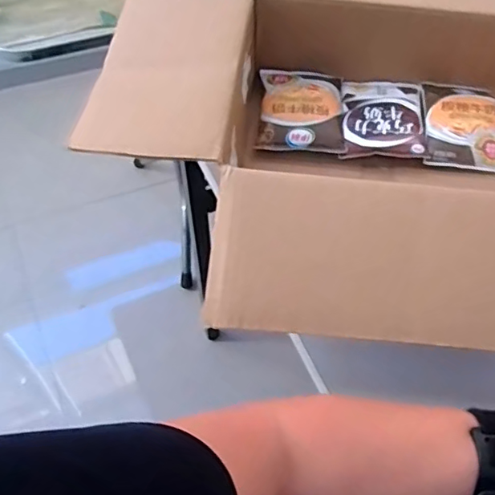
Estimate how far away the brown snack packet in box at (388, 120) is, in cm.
60.8
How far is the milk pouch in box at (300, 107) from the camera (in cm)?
60.9
